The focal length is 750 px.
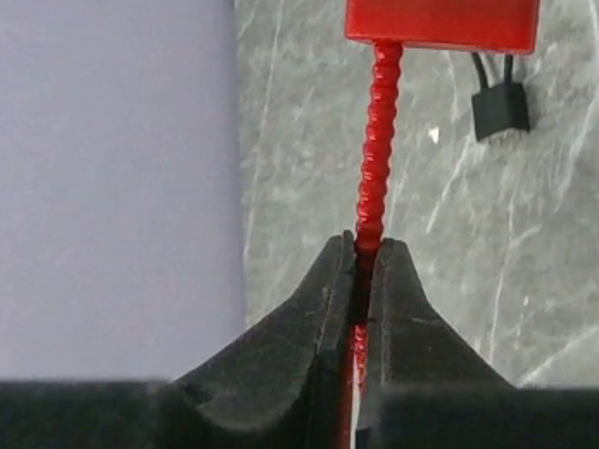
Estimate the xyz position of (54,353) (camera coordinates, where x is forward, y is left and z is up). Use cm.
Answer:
(74.6, 22.5, -11.8)

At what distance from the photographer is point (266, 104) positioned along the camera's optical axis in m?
0.741

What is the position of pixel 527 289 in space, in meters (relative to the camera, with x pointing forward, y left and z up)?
(0.451, -0.140, -0.040)

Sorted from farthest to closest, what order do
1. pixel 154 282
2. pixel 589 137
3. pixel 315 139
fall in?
pixel 154 282
pixel 315 139
pixel 589 137

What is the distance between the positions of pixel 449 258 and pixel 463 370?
1.439ft

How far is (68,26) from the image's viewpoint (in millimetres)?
749

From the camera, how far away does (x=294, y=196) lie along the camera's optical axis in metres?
0.702

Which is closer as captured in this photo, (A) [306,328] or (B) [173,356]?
(A) [306,328]

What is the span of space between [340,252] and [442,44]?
40 mm

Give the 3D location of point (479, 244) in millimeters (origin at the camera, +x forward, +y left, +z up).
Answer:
(487, -119, -13)

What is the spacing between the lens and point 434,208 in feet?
1.718

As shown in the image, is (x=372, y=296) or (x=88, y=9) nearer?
(x=372, y=296)

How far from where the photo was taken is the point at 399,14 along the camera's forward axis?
12.1 centimetres

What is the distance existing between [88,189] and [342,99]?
0.932 feet

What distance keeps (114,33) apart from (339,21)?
26.5 centimetres

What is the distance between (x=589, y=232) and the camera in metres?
0.404

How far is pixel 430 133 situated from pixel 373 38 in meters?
0.410

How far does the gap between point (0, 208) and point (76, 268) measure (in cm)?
8.8

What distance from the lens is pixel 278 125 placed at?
72.3 centimetres

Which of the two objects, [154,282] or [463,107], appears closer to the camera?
[463,107]

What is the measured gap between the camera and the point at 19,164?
0.730 metres

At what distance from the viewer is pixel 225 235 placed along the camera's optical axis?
2.709 ft

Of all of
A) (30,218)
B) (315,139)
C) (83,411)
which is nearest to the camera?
(83,411)
